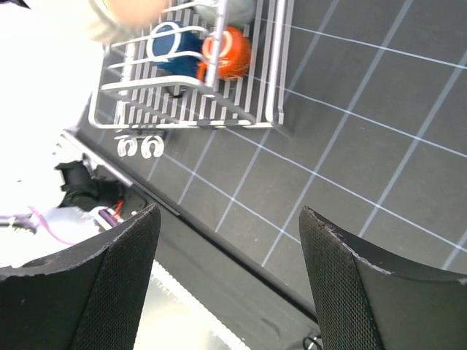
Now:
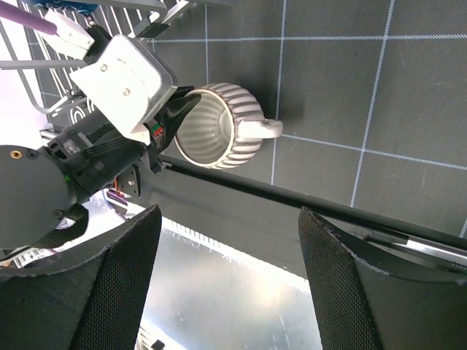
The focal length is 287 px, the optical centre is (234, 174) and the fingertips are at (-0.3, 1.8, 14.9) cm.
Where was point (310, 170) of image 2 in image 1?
[296, 268]
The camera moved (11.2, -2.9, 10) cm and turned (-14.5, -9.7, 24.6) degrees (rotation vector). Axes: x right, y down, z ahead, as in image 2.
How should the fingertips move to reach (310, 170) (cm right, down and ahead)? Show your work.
Same point in image 1: (296, 268)
Lens distortion: small
With the camera's turn undone = (296, 268) rotated by (14.5, 9.7, -24.6) degrees = (364, 152)
Parallax in x = 364 - 310 = 54 px
Pixels from centre = 364 - 234 = 130 px
Depth = (focal length · move right - pixels from centre · move ahead) / parallax = (287 · 11.2 - 130 · 10) / 54 = (3214.4 - 1300) / 54 = 1914.4 / 54 = 35.5 cm
Right of the camera = (x - centre x) · depth / focal length = (310 - 234) · 35.5 / 287 = 9.4 cm
Down from the camera = (y - centre y) · depth / focal length = (170 - 174) · 35.5 / 287 = -0.5 cm
Offset = (right, down, depth) - fingertips = (9.4, -0.5, 35.5) - (-0.3, 1.8, 14.9) = (9.7, -2.3, 20.6) cm
Would the fingertips close on that exact spot? no
